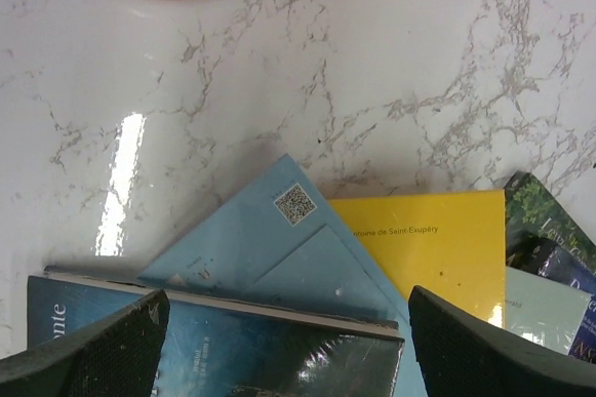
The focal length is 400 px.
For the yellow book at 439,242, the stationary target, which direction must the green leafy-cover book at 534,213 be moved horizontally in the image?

left

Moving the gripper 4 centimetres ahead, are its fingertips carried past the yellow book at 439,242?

No

